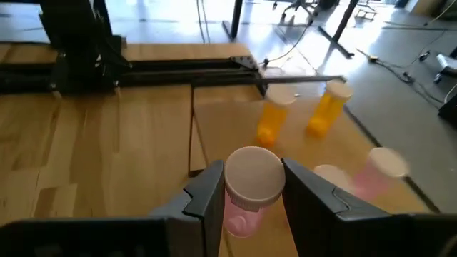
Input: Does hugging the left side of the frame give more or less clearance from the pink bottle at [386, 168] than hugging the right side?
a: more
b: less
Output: a
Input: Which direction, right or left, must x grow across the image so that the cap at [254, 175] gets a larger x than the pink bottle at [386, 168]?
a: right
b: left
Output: b
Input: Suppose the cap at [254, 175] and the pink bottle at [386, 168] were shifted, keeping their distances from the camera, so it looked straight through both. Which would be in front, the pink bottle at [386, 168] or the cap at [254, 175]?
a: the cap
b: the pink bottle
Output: a
